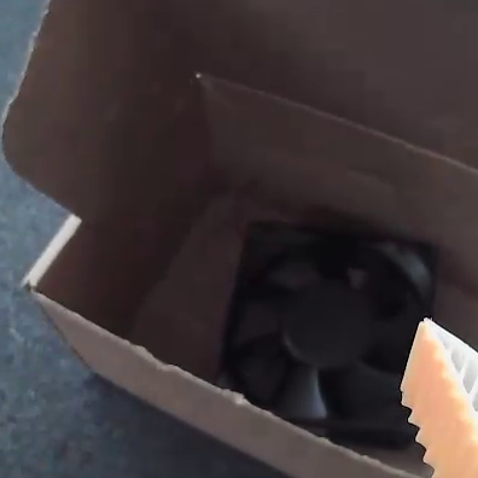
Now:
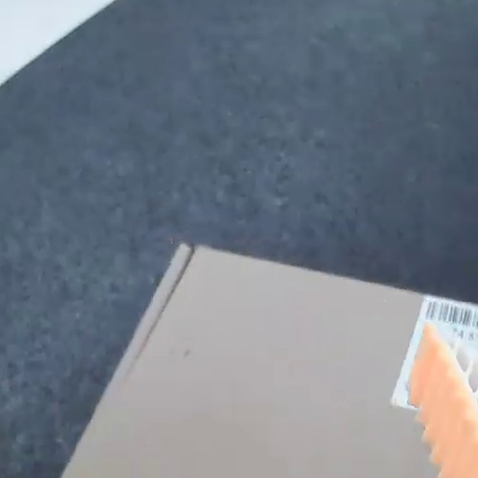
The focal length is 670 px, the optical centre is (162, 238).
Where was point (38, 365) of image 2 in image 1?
out of view
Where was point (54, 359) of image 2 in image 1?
[9, 252]
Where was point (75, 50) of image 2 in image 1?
out of view
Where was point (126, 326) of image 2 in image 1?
hidden
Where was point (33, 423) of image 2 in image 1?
out of view
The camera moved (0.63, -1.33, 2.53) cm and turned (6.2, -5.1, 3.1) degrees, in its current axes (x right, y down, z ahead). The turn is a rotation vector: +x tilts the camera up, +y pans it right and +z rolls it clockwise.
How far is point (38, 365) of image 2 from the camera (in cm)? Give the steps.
Same point in image 1: out of view, so can't triangulate
Depth by eye ≈ 36.3 cm
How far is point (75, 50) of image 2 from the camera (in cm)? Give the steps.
Same point in image 1: out of view, so can't triangulate
Depth by eye ≈ 55.1 cm
